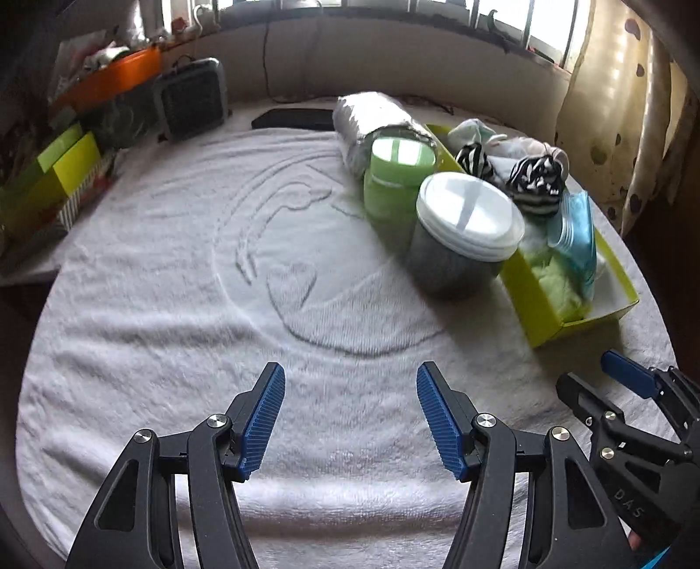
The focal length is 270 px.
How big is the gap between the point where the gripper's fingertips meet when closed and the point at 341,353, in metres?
0.021

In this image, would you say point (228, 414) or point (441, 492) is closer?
point (228, 414)

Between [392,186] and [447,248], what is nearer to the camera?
[447,248]

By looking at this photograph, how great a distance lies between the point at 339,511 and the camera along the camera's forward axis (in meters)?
0.101

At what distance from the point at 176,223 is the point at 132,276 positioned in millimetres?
67

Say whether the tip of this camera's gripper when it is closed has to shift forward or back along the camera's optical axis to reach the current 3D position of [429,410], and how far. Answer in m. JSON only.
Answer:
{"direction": "back", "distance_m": 0.033}

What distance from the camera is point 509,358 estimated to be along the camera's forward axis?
150mm

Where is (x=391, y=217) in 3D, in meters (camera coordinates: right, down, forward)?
(0.033, -0.061, 0.198)

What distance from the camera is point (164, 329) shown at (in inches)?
5.99

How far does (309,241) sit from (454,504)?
0.648 ft

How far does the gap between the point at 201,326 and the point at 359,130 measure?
0.662ft

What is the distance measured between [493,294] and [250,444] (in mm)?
180

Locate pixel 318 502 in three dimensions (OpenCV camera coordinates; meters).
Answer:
(-0.015, 0.100, 0.103)

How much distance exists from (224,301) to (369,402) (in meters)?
0.112

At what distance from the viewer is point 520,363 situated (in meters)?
0.148

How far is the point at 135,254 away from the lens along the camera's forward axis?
0.620ft

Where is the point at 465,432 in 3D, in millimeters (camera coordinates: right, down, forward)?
(36, 42, 71)

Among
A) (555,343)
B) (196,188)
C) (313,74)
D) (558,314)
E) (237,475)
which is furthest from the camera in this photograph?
(313,74)

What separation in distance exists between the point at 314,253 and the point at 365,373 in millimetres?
94

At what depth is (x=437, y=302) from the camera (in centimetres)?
17.3

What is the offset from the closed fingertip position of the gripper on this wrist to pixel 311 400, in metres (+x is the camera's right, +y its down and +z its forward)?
(-0.020, 0.020, 0.005)

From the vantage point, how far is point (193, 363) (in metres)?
0.142

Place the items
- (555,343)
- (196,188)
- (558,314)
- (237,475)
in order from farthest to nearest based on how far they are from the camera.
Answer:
(196,188), (555,343), (558,314), (237,475)

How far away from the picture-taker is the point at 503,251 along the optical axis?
12.8cm

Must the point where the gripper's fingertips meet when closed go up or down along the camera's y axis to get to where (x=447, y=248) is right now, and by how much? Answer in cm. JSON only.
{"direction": "up", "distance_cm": 6.1}

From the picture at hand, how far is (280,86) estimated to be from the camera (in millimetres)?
437

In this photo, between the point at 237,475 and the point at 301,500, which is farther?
the point at 301,500
